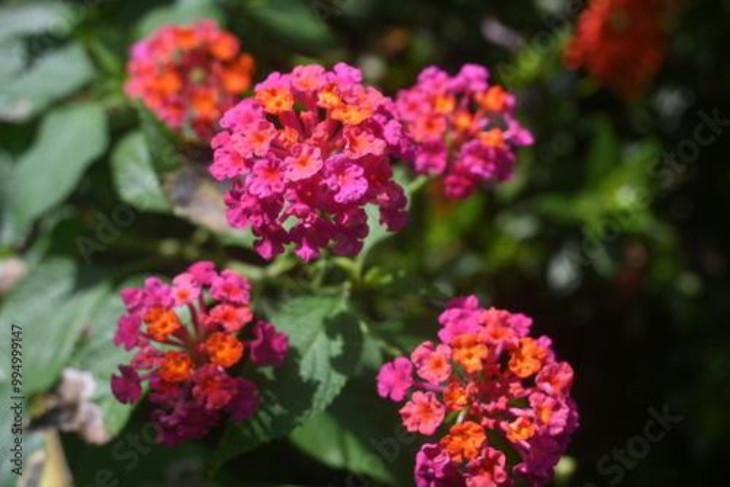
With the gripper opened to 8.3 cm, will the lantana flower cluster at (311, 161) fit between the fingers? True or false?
True

